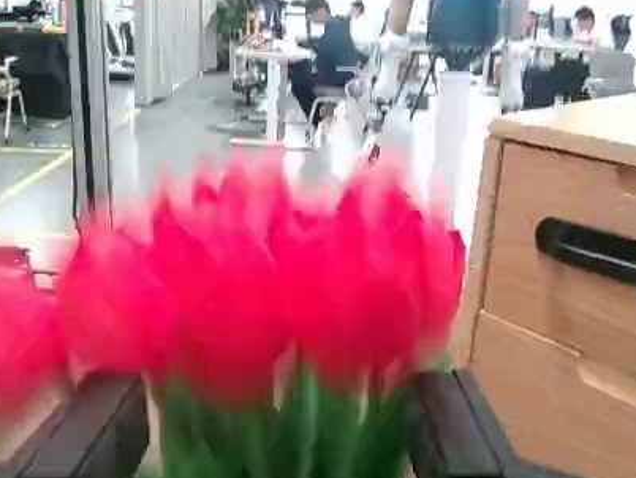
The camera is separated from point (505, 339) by 0.52 m.
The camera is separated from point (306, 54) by 4.53 m.
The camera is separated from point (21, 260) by 0.87 m.
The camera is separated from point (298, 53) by 4.53 m.
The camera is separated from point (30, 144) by 4.57 m.
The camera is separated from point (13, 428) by 0.61 m.
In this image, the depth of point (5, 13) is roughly 5.46 m.
